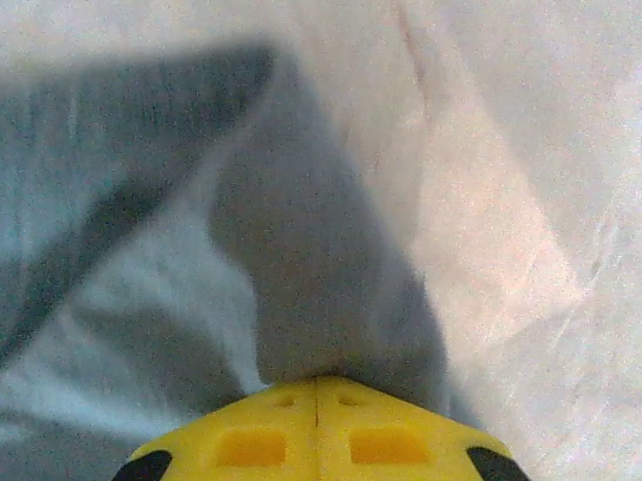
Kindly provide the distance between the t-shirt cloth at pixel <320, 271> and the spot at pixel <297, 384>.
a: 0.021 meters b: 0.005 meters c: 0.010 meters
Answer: a: 0.021 meters
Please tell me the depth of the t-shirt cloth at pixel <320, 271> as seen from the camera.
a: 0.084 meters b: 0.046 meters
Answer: a: 0.084 meters
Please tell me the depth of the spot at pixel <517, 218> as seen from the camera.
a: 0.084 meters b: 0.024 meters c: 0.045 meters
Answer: a: 0.084 meters
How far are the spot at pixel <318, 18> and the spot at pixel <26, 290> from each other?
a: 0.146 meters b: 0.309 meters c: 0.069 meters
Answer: c: 0.069 meters
